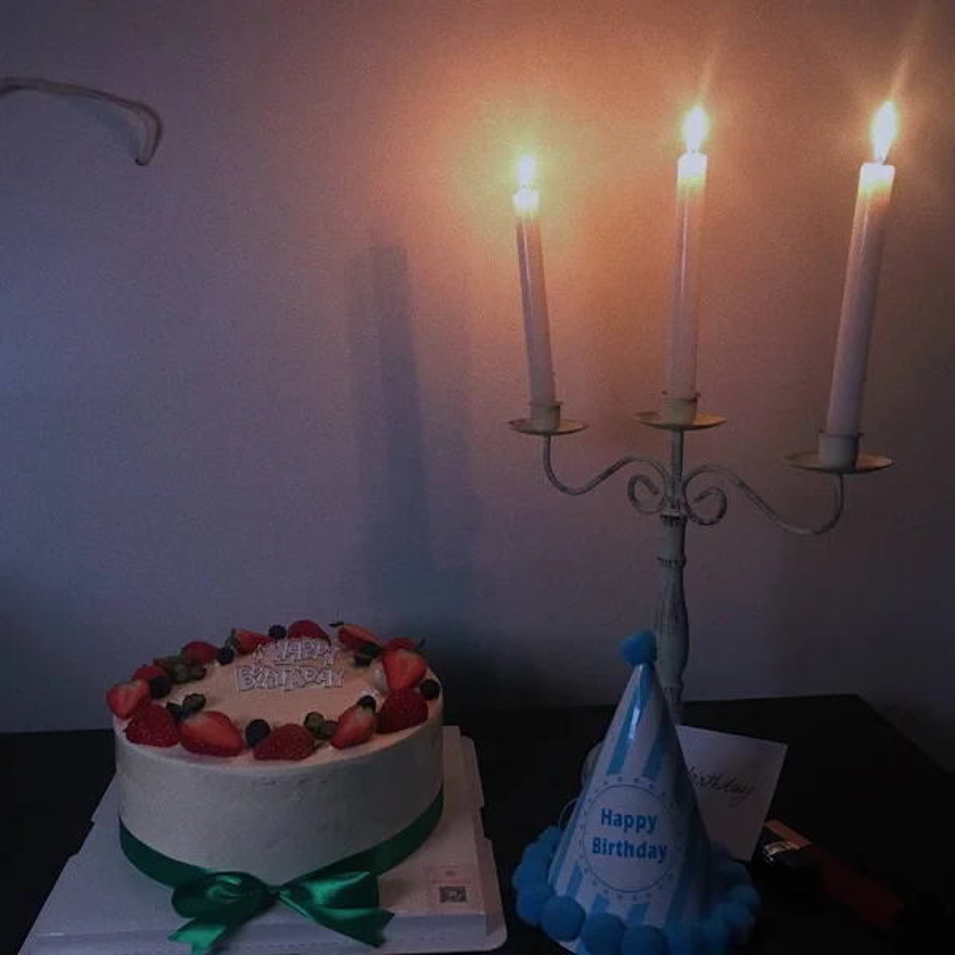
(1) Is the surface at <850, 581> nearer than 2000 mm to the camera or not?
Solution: Yep
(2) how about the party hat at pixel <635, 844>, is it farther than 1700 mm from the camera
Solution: Nope
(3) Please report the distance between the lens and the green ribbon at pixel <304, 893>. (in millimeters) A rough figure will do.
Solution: Estimated at 889 mm.
